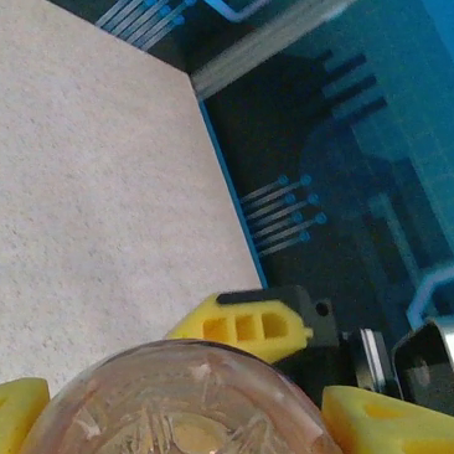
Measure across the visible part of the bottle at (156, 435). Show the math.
Physical size ≈ 4.8 cm
Edges: (29, 435), (328, 435)
Size in pixels = 328 - 29 = 299 px
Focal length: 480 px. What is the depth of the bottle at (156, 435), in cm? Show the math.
Depth = focal length · physical size / size in pixels = 480 · 4.8 / 299 = 7.7 cm
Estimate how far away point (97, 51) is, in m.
0.726
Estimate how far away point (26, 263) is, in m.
0.470
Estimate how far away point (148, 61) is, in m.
0.843
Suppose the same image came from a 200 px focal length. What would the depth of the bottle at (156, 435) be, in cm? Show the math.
Depth = focal length · physical size / size in pixels = 200 · 4.8 / 299 = 3.2 cm
